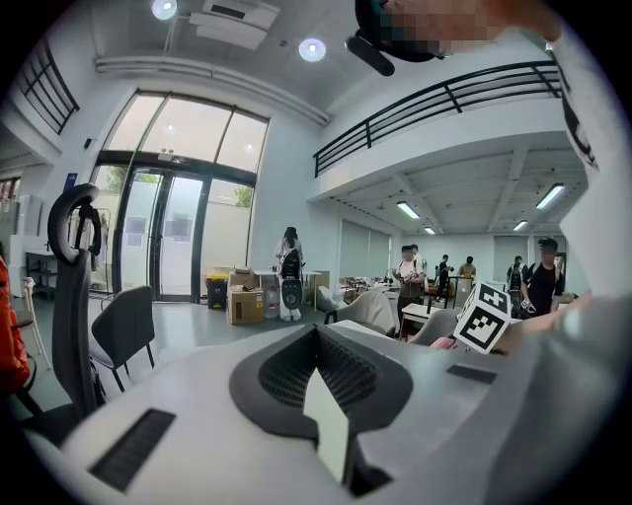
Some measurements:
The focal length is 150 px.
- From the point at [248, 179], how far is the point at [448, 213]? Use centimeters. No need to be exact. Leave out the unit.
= 554
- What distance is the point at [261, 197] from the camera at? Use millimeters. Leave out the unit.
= 2856
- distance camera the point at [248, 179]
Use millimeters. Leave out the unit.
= 2876
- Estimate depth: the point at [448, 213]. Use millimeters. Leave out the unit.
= 3545
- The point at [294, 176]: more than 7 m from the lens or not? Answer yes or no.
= no
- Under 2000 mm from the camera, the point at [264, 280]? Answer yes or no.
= no
